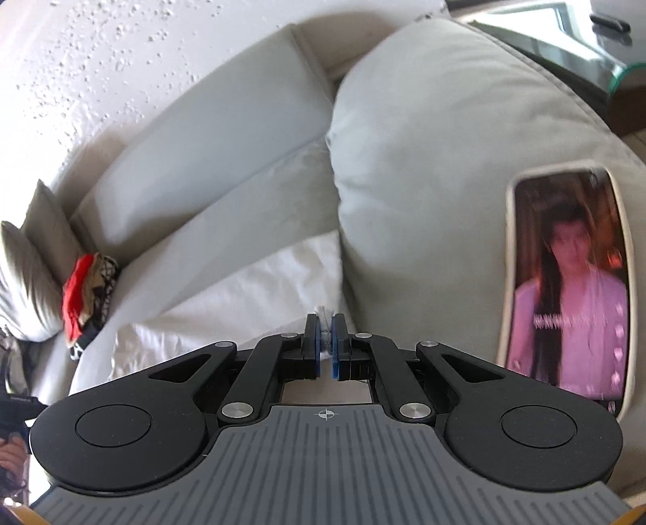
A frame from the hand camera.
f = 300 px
Q1. How far from the camera would you say pixel (253, 319) is? In mm, please.
A1. 300 mm.

Q2. Guess how far pixel (444, 76) is from the lens. In mm, please.
A2. 258 mm.

Q3. hey which is further back, pixel (290, 372) or pixel (415, 93)
A3. Pixel (415, 93).

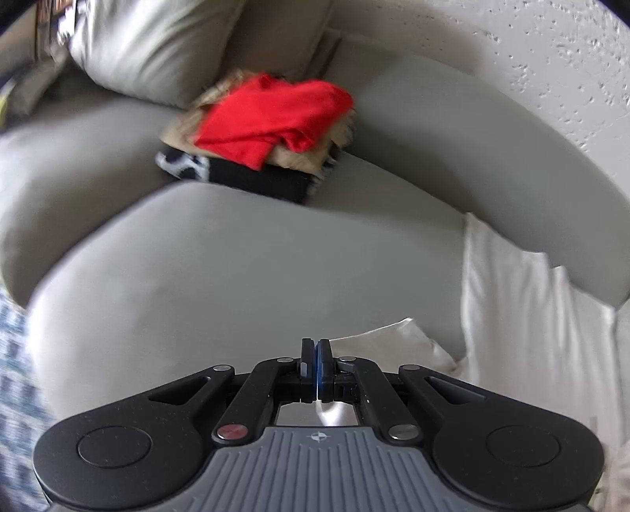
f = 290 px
Q4. How far from the camera would you say pixel (283, 195) is? In mm, please.
A4. 367 mm.

Q5. Guess how far pixel (257, 138) is from the lens. In mm, please.
A5. 349 mm.

Q6. hey which is further back, pixel (498, 351) or pixel (80, 294)
A6. Pixel (498, 351).

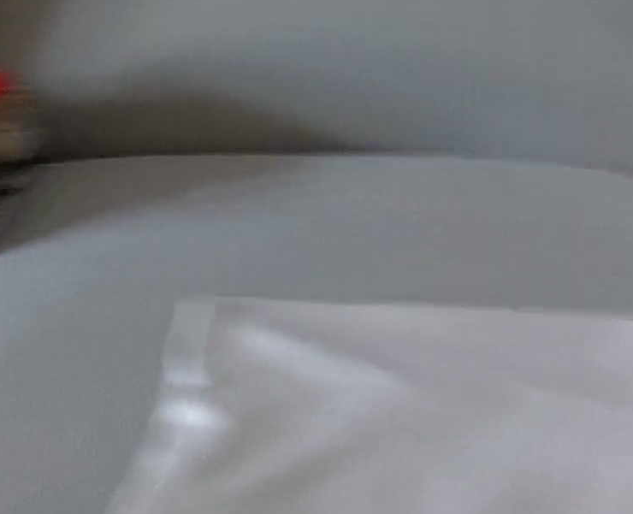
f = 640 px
Q7. How far from the camera would you say pixel (511, 29) is? In mm, please.
A7. 587 mm.

Q8. Guess how far pixel (571, 124) is from the lens. In mm, please.
A8. 595 mm.

Q9. hey which is further back, pixel (564, 425) or pixel (188, 251)
A9. Pixel (188, 251).

